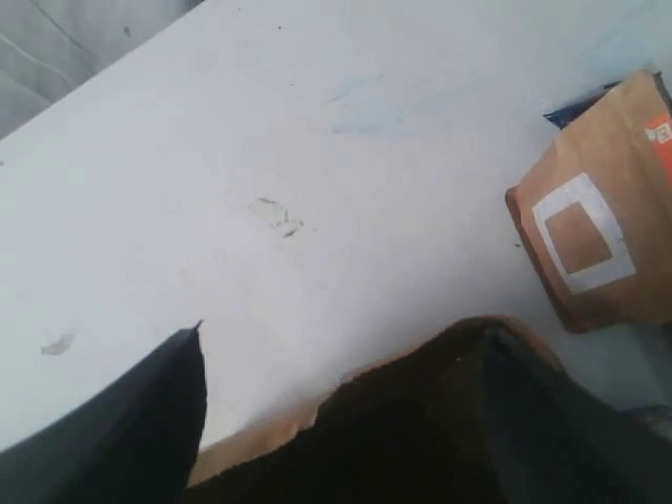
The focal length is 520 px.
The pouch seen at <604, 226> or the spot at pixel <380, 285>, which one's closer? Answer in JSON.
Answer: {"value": "pouch seen at <604, 226>"}
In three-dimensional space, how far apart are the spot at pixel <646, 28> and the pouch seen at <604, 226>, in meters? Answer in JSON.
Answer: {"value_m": 0.249}
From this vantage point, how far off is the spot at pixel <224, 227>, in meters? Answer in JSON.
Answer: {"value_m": 0.465}
